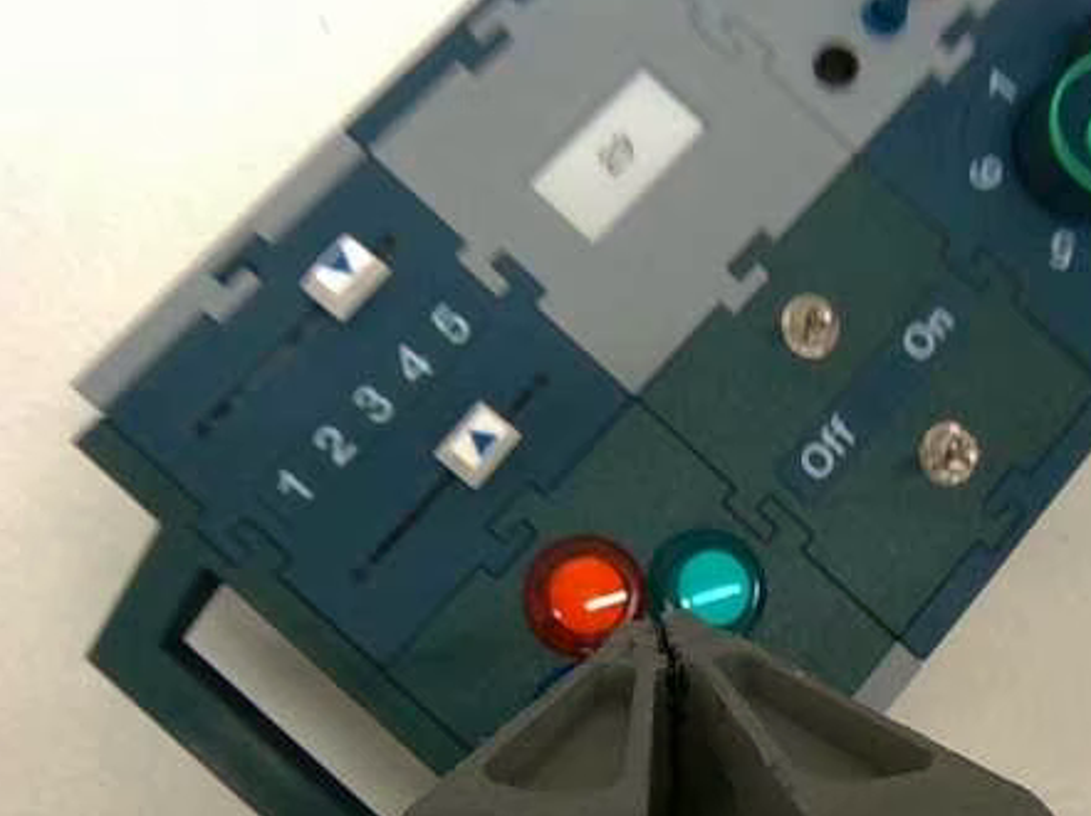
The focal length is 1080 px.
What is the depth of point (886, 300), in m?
0.31
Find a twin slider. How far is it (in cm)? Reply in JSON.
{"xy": [342, 278], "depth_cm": 27.3}
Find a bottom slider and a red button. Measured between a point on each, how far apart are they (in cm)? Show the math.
Bottom slider: at (481, 441), depth ~ 28.3 cm
Red button: at (582, 594), depth ~ 27.7 cm
Gap across the image ~ 4.8 cm
Depth gap = 28.3 - 27.7 = 0.6 cm
Total distance = sqrt(gap across the image**2 + depth gap**2) = sqrt(4.8**2 + 0.6**2) = 4.8 cm
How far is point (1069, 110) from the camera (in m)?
0.30
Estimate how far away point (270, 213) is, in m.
0.29
